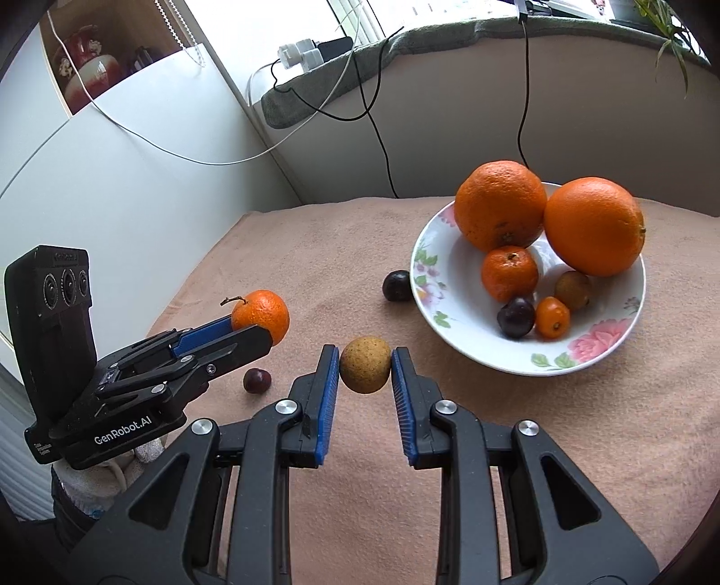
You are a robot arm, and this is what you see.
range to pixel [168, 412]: 0.08 metres
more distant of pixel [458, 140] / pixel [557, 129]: pixel [458, 140]
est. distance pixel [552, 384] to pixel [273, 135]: 0.61 metres
